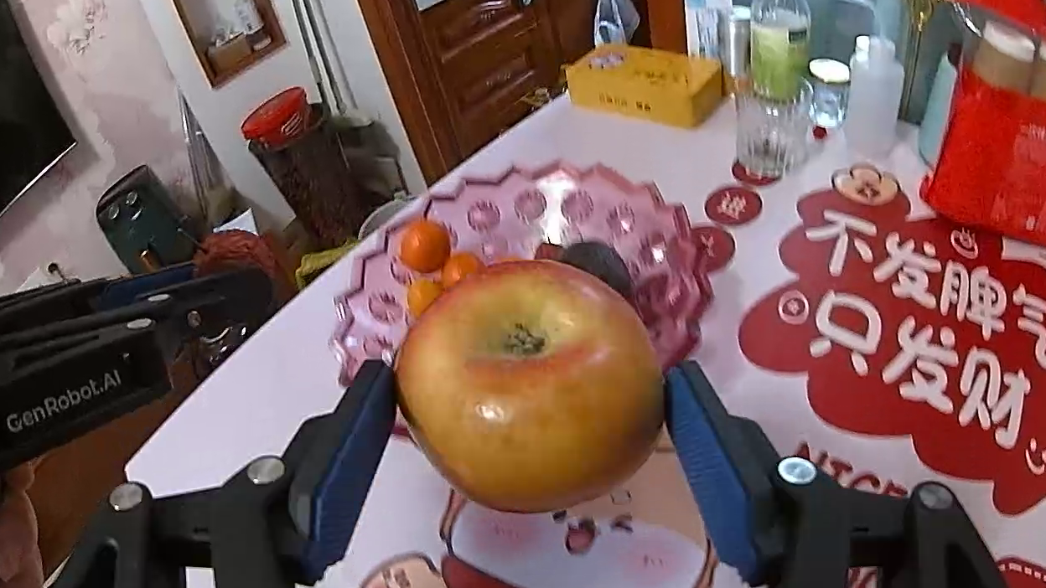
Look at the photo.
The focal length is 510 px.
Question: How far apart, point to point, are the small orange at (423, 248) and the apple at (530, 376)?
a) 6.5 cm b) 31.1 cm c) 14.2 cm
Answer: b

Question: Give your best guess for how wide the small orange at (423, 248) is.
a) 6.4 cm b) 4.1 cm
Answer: b

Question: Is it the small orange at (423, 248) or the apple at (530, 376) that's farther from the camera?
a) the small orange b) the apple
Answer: a

